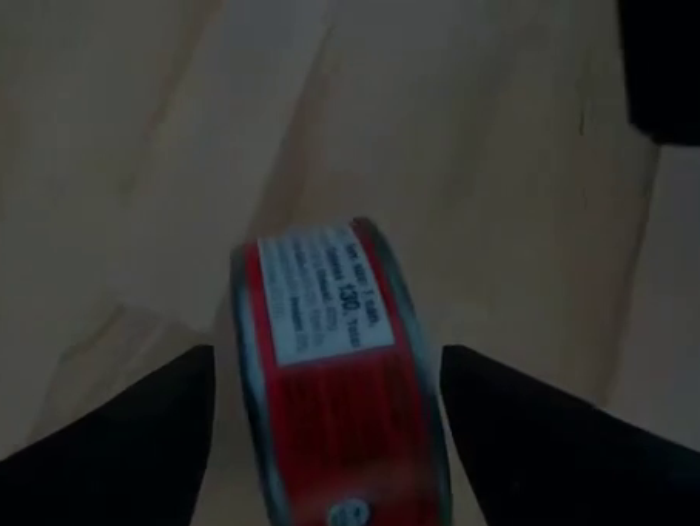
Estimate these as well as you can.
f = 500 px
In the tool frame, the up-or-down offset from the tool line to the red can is 1 cm up.
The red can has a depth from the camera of 9 cm.
